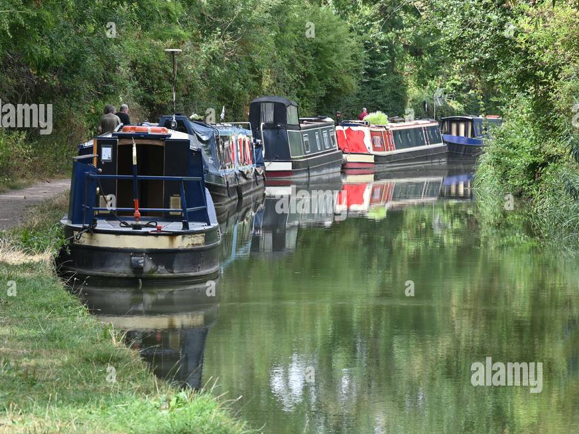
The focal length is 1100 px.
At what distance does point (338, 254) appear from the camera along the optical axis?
826 inches

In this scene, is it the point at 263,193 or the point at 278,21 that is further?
the point at 278,21

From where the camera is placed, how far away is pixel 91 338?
10577mm

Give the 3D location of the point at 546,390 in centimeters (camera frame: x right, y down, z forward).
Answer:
(246, 166, 1045)

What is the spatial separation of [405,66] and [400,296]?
47.9m

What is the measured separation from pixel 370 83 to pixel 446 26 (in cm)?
3108

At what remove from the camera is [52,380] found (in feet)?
27.9

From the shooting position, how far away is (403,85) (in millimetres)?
62038

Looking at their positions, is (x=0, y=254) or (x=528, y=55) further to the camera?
(x=528, y=55)

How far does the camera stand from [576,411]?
31.8ft

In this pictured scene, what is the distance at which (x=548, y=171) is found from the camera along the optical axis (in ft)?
80.8

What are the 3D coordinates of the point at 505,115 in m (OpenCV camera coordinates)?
(5.96, -2.81, 30.42)

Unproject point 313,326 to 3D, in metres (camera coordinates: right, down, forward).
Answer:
(0.29, 1.34, 13.51)

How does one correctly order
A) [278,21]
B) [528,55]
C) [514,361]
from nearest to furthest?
[514,361] < [528,55] < [278,21]

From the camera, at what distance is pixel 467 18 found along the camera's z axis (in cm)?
2800

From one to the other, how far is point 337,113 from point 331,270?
36.5 meters

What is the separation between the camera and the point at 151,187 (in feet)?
60.6

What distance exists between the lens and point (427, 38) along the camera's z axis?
54206 mm

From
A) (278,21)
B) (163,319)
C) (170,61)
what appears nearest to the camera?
(163,319)

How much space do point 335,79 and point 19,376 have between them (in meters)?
47.0

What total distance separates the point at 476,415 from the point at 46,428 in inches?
159

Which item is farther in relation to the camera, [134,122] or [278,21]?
[278,21]

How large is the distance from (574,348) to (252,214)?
17.1m
